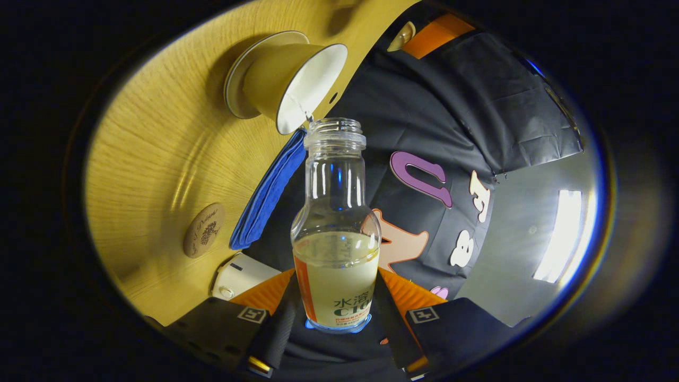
**Question:** What's the distance to point [479, 246] from the camera position? No need to be exact. Reply in plain English.
**Answer:** The depth is 78 cm.

**Question:** What's the distance to point [456, 291] from the camera position? No need to be exact. Reply in plain English.
**Answer:** The depth is 72 cm.

**Question:** What's the distance to point [319, 146] from the camera position? No need to be exact. Reply in plain English.
**Answer:** The depth is 9 cm.

**Question:** What's the distance to point [340, 231] from the camera position? No need to be exact. Reply in plain English.
**Answer:** The depth is 9 cm.

